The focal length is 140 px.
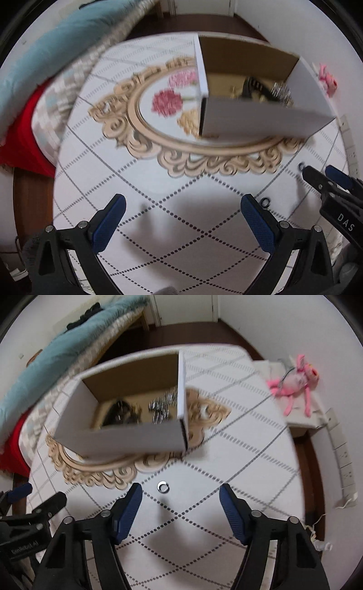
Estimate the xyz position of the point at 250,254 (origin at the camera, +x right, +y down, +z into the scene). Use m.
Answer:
(0.079, 0.118, 0.117)

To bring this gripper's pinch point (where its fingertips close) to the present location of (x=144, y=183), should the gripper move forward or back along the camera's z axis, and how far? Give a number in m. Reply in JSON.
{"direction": "forward", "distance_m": 0.020}

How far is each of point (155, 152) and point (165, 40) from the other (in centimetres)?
26.9

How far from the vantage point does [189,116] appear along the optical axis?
0.563 ft

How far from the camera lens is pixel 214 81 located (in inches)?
7.31

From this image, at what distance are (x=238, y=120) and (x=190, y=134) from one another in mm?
61

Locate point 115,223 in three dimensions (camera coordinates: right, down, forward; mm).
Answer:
(-50, 51, 85)

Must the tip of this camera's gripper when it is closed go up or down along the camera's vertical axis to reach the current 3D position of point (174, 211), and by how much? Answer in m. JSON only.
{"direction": "down", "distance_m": 0.026}

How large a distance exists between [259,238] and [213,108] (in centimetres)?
10.5

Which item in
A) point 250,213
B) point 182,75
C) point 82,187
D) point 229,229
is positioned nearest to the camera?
point 250,213

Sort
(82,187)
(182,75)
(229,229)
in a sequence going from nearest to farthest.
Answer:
1. (229,229)
2. (82,187)
3. (182,75)

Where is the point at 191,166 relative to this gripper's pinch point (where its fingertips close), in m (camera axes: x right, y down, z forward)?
(0.010, -0.022, 0.022)

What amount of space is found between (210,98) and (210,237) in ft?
0.442

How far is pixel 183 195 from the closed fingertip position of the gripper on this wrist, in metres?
0.016

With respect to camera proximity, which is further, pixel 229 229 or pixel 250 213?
pixel 229 229

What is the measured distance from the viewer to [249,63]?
6.46 inches

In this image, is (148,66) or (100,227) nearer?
(100,227)

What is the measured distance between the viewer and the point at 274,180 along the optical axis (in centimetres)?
14.1

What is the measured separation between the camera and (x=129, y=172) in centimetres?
15.5

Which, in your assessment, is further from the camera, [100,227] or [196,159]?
[196,159]

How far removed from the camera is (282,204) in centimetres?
13.1

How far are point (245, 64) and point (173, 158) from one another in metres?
0.178

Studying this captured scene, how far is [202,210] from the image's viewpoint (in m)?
0.138

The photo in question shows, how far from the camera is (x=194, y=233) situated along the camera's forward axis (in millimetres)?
131

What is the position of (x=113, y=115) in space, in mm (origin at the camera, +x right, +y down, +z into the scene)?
(-102, -57, 181)

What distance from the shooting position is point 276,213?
0.421ft

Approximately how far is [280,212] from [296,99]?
0.180 m
